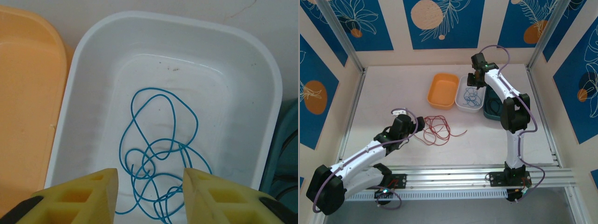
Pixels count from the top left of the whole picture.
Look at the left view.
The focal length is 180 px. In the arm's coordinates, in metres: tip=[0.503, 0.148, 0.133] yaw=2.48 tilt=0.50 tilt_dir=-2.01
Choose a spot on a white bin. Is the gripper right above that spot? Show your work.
White bin: at (261, 70)
Spot straight below the gripper: (161, 144)
Error right in the image ≈ 0.079 m
Error up in the image ≈ 0.068 m
Image right, in the arm's axes = (cos(yaw), sin(yaw)) = (cos(2.48), sin(2.48)) = (-0.789, 0.614)
Image up, in the arm's axes = (-sin(yaw), cos(yaw)) = (-0.614, -0.789)
Move = error right · image right + error up · image up = 0.079 · (-0.789, 0.614) + 0.068 · (-0.614, -0.789) = (-0.104, -0.005) m
Target = tip + move = (0.503, 0.148) + (-0.104, -0.005) = (0.399, 0.143) m
Distance to move = √((-0.104)² + (-0.005)²) = 0.104 m
Lined up (within 0.02 m)? 0.104 ≥ 0.02, so no
